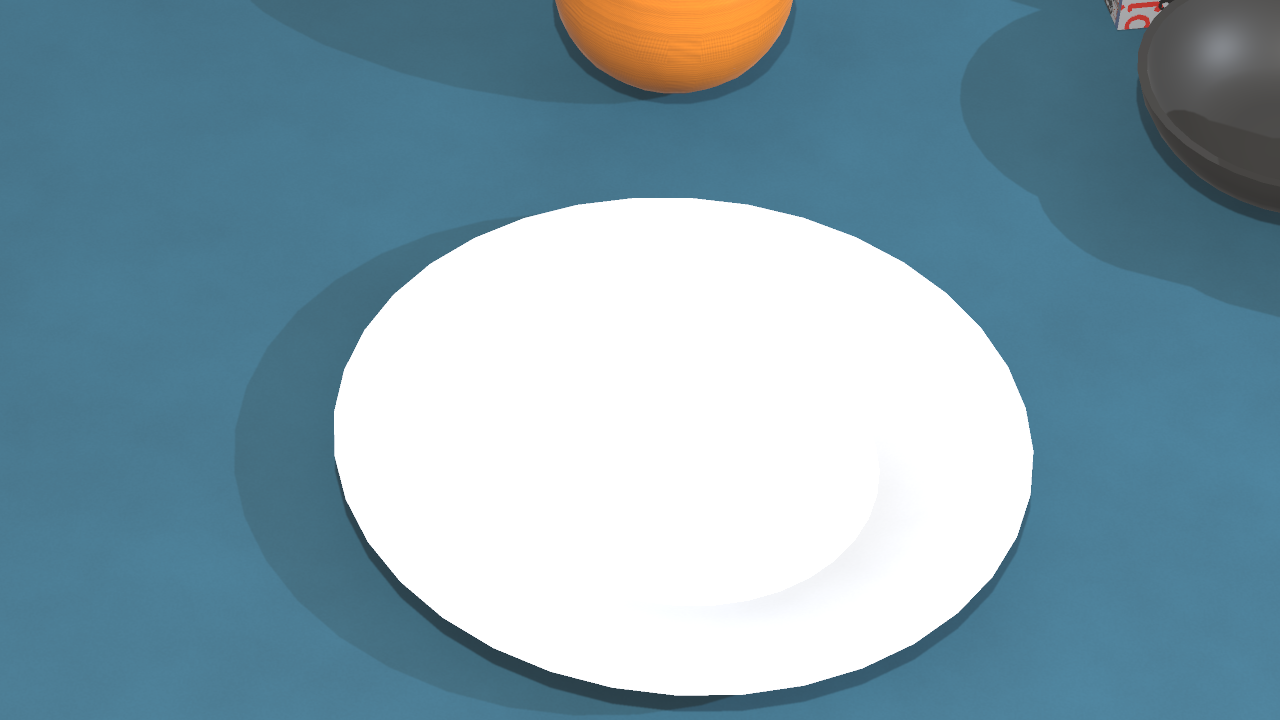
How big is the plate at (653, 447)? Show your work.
Physical size ≈ 19.7 cm
Edges: (334, 447), (1032, 447)
Size in pixels = 1032 − 334 = 698 px
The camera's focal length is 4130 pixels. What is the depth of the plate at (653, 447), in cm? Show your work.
Depth = focal length × physical size ÷ size in pixels = 4130 × 19.7 ÷ 698 = 116.6 cm
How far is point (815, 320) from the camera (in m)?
1.212
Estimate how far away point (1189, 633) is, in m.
1.142
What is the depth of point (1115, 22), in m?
1.330
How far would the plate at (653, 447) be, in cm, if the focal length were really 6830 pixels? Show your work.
Depth = focal length × physical size ÷ size in pixels = 6830 × 19.7 ÷ 698 = 192.8 cm
